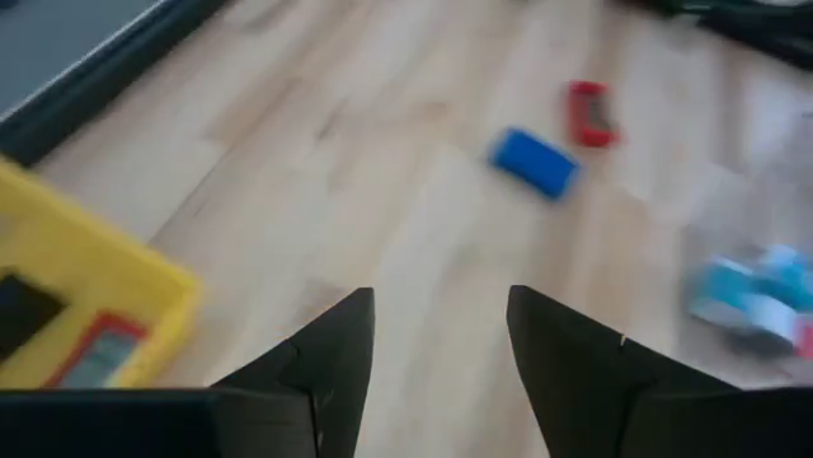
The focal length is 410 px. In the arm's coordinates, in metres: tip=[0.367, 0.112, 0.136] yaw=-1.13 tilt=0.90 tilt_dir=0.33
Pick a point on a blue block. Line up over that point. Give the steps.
Blue block: pixel (534, 162)
Spot straight below the gripper: (391, 397)
Offset right in the picture: about 0.105 m
Offset up in the picture: about 0.171 m
Picture right, in the arm's axes = (cos(yaw), sin(yaw)) = (cos(-1.13), sin(-1.13)) = (0.427, -0.904)
Picture up, in the arm's axes = (-sin(yaw), cos(yaw)) = (0.904, 0.427)
Move = offset right * picture right + offset up * picture up = 0.105 * (0.427, -0.904) + 0.171 * (0.904, 0.427) = (0.199, -0.022) m
Target = tip + move = (0.367, 0.112) + (0.199, -0.022) = (0.566, 0.090) m
Length of the move = sqrt(0.199^2 + (-0.022)^2) = 0.200 m
Lined up before the move (within 0.02 m)? 0.200 >= 0.02, so no
